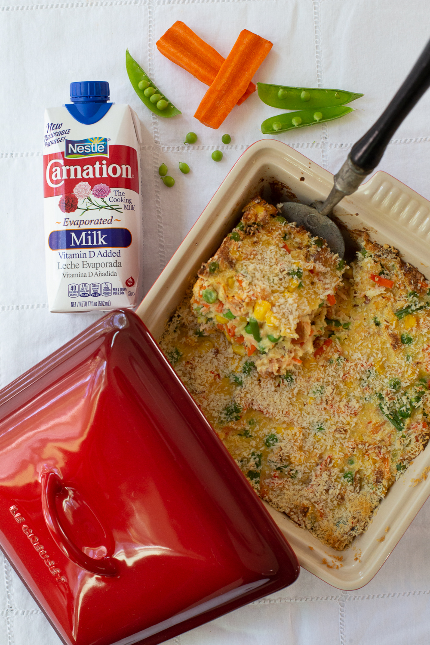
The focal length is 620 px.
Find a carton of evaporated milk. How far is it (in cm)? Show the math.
Location: (91, 201)
Opposite edges: (91, 81), (91, 309)
Apparent size = 309 - 81 = 228 px
Actual size: about 17.4 cm
Depth = focal length * actual size / apparent size = 620 * 17.4 / 228 = 47.3 cm
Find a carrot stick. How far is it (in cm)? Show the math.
Location: (232, 78)
Opposite edges: (204, 124), (258, 37)
Apparent size = sqrt((258 - 204)^2 + (124 - 37)^2) = 102 px
Actual size: about 8.5 cm
Depth = focal length * actual size / apparent size = 620 * 8.5 / 102 = 51.7 cm
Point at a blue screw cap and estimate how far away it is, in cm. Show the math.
Location: (90, 91)
Opposite edges: (70, 93), (108, 90)
Apparent size = sqrt((108 - 70)^2 + (93 - 90)^2) = 38 px
Actual size: about 2.9 cm
Depth = focal length * actual size / apparent size = 620 * 2.9 / 38 = 47.3 cm
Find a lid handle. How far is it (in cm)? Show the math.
Location: (61, 535)
Opposite edges: (41, 479), (97, 575)
Apparent size = sqrt((97 - 41)^2 + (575 - 479)^2) = 111 px
Actual size: about 7.0 cm
Depth = focal length * actual size / apparent size = 620 * 7.0 / 111 = 39.1 cm
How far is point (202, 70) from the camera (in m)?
0.517
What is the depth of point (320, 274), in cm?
45.6
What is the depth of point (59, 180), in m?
0.476
